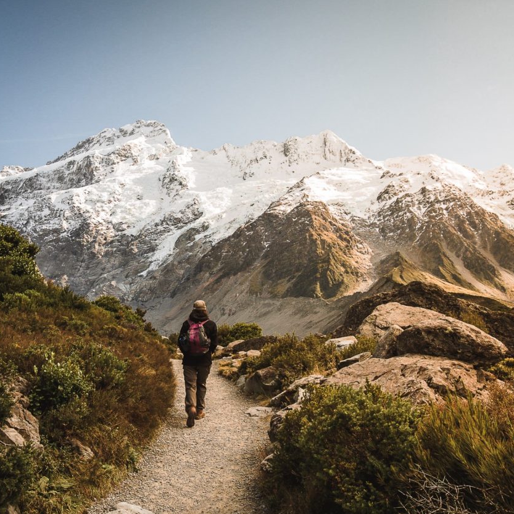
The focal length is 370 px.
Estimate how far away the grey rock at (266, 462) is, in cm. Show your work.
Edges: (270, 453), (266, 472)
Actual span ≈ 32.8 cm
Span in pixels = √((270 − 266)² + (472 − 453)²) = 19 px
Distance from the camera = focal length × actual span ÷ span in pixels = 370 × 32.8 ÷ 19 = 638.7 cm
